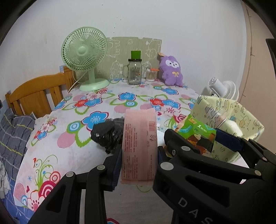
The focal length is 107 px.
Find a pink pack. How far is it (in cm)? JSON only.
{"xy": [139, 146], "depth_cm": 10.9}
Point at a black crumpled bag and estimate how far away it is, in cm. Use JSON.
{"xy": [108, 136], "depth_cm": 18.1}
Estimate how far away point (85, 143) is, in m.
0.218
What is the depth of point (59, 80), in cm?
51.3
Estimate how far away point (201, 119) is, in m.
0.207
